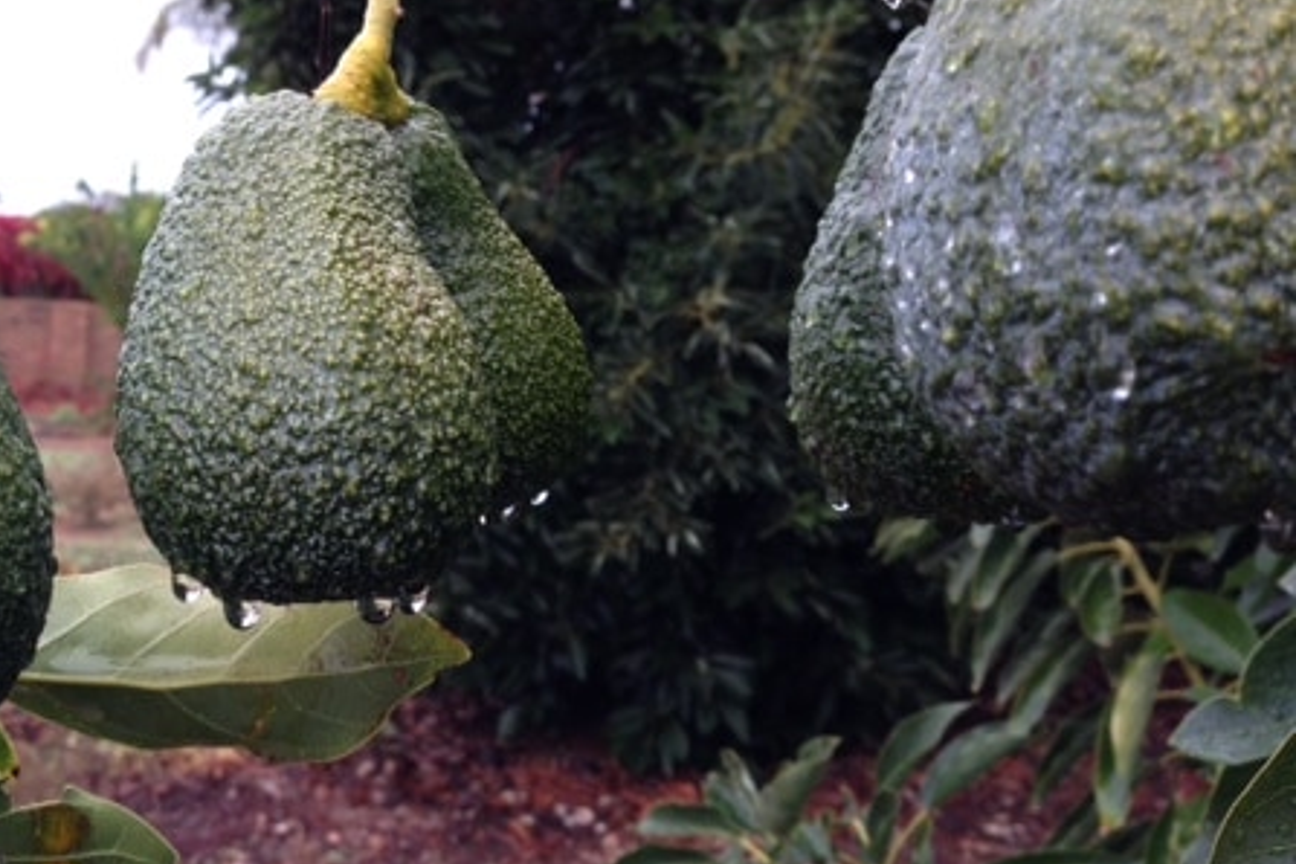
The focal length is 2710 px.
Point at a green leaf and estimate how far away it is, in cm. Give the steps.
Position in the image: (221, 671)
Opposite edges: (36, 659), (465, 659)
Size in the image = 465 - 36 = 429 px
Real size ~ 8.8 cm
Depth = focal length * real size / size in the image = 2710 * 8.8 / 429 = 55.6 cm
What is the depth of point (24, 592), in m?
0.478
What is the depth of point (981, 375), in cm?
38.3
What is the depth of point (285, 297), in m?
0.481
